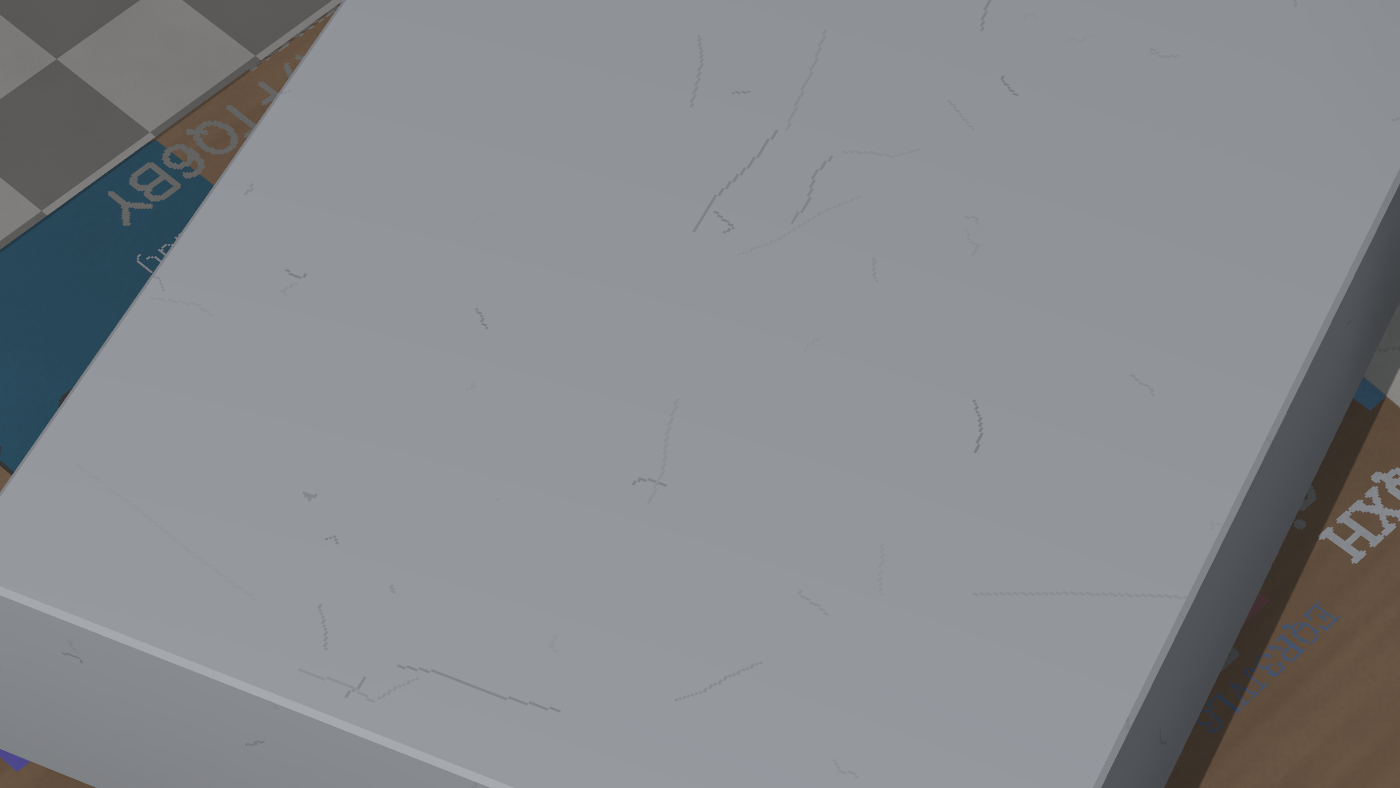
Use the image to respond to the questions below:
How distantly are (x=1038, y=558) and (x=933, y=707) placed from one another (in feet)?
0.090

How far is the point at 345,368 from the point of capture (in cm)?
62.8

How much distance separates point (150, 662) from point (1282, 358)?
0.156 m

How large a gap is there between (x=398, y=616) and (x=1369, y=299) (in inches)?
5.89

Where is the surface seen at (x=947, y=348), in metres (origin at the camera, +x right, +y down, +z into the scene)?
(0.033, -0.006, 0.629)

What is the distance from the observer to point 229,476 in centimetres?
61.8

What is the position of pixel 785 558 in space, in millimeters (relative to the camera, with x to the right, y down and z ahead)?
(11, 21, 608)

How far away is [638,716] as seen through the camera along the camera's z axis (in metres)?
0.593

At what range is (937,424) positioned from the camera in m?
0.621

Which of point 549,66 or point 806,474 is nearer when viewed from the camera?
point 806,474

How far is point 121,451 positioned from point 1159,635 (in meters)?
0.139

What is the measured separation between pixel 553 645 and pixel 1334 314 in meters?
0.118

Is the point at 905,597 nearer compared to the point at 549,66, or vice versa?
the point at 905,597

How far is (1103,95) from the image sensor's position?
65.7cm

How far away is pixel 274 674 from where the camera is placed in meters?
0.598

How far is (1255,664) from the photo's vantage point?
2.124 feet

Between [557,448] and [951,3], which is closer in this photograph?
[557,448]

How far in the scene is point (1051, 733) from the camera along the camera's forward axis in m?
0.591

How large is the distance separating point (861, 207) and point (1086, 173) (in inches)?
1.25

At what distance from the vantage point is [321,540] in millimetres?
611

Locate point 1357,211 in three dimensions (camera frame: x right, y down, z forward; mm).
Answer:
(90, -25, 643)
